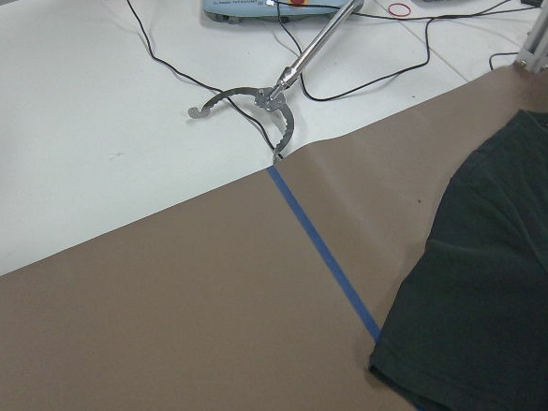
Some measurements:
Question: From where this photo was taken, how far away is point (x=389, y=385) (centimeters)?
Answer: Roughly 36.5 centimeters from the viewpoint.

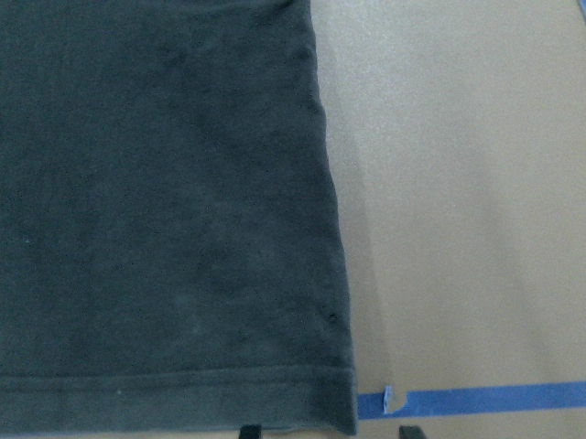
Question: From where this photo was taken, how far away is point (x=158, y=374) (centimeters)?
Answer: Roughly 17.5 centimeters from the viewpoint.

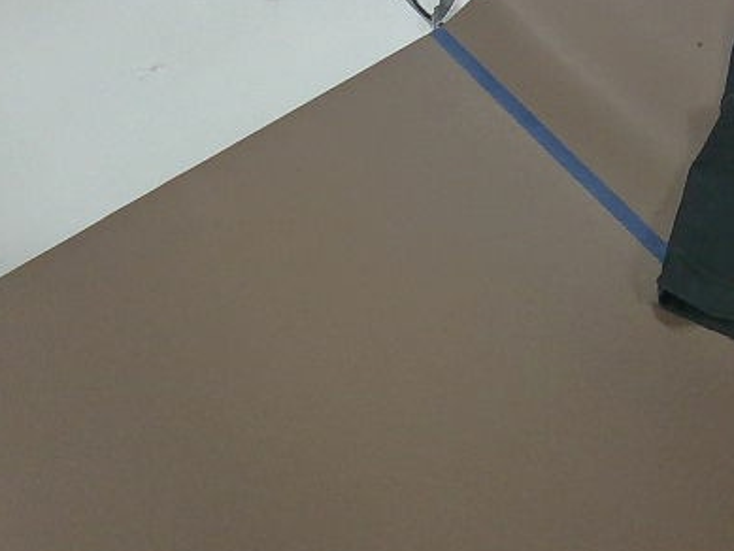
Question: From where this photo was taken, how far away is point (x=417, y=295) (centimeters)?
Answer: Roughly 47.3 centimeters from the viewpoint.

